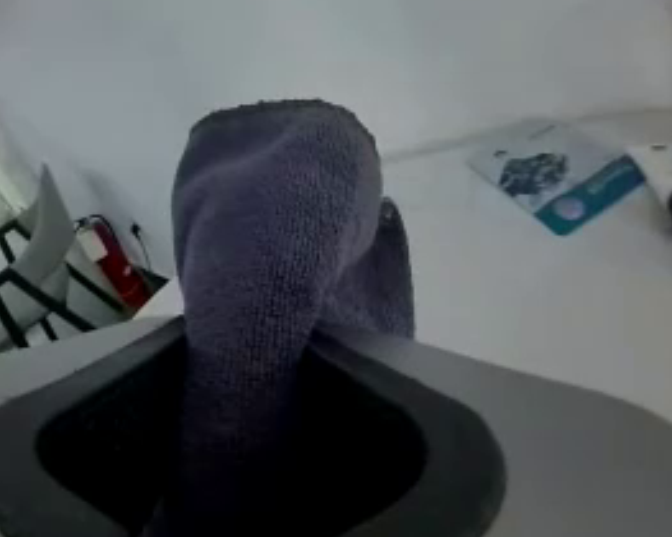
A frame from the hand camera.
What's the depth of pixel 129,300 in this frame?
(A) 33.9 inches (B) 68.5 inches
=> B
What's the depth of pixel 371,180 in this frame?
(A) 4.4 inches (B) 9.3 inches
=> A
What's the depth of pixel 438,256 in this frame?
(A) 40.2 inches (B) 23.5 inches (C) 68.9 inches (D) 13.7 inches
=> D
What's the depth of pixel 389,8 in this frame?
(A) 15.0 inches (B) 7.8 inches
=> A
What's the depth of pixel 233,39 in this frame?
(A) 8.8 inches (B) 19.9 inches (C) 30.0 inches (D) 13.3 inches
=> B
